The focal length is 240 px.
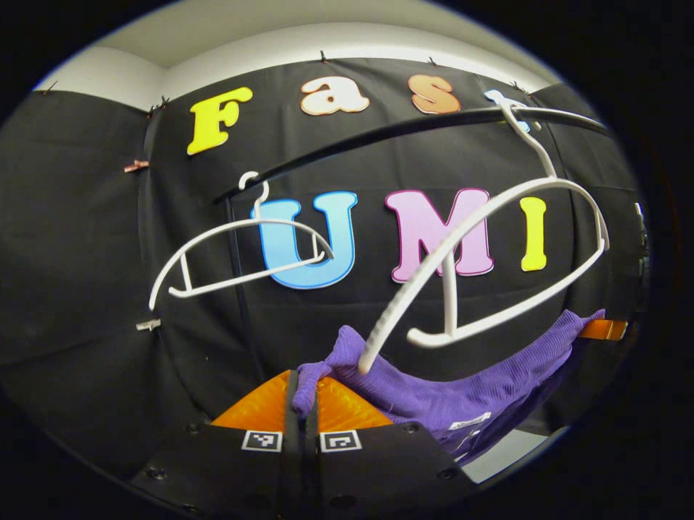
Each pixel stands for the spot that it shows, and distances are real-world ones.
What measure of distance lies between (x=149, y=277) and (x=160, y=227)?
0.756 feet

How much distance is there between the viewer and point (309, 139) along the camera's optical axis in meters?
0.623

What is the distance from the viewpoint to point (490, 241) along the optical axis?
0.586 metres

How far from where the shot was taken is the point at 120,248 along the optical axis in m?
0.519

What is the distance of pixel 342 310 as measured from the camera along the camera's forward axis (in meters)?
0.668

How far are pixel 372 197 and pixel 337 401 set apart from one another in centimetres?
60.9

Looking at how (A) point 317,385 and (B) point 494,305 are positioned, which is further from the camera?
(B) point 494,305

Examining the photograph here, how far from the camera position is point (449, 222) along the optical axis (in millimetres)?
621

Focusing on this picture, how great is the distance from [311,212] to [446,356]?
0.640 metres

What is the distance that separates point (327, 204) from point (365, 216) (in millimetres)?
116

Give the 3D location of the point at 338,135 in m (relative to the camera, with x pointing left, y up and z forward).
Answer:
(0.007, 0.437, 0.622)

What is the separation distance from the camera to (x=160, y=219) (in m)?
0.642

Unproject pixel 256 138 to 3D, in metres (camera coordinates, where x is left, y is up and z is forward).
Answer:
(0.272, 0.458, 0.615)

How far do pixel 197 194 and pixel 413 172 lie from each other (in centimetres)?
69.8

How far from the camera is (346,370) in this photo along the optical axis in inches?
5.25

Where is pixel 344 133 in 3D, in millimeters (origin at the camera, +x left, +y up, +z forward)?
(-12, 445, 620)

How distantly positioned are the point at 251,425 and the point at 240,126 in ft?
2.839

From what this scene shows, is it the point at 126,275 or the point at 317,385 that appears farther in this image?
the point at 126,275

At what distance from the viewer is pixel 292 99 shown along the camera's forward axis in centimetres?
59.6

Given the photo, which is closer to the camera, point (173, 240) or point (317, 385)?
point (317, 385)

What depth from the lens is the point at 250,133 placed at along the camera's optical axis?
0.612 metres
